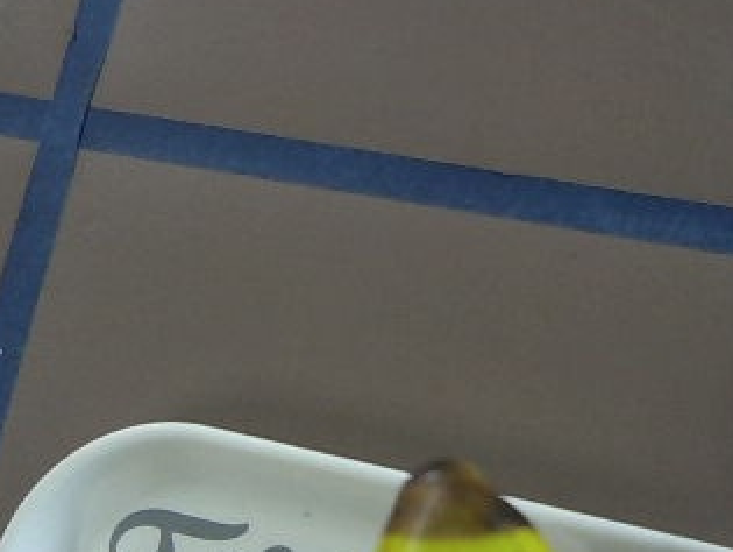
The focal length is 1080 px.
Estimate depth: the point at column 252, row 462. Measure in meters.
0.215 meters
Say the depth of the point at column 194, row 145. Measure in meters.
0.237 meters
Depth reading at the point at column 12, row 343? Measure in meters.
0.234 meters
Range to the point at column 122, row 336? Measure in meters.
0.230 meters
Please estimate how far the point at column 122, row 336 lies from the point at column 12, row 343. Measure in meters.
0.024 meters
